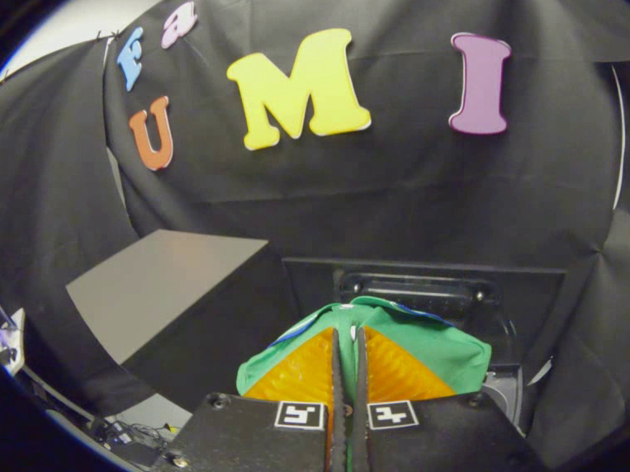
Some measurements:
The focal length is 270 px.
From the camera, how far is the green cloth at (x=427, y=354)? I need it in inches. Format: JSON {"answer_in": 4.8}
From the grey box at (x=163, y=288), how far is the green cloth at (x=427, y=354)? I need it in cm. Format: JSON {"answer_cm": 35.0}
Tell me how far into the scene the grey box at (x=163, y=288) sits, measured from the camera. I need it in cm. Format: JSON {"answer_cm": 33.3}
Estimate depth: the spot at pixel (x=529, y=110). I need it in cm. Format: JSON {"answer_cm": 37.7}
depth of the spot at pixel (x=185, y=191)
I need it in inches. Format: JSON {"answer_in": 34.4}
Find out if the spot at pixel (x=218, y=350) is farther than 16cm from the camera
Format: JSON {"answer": true}
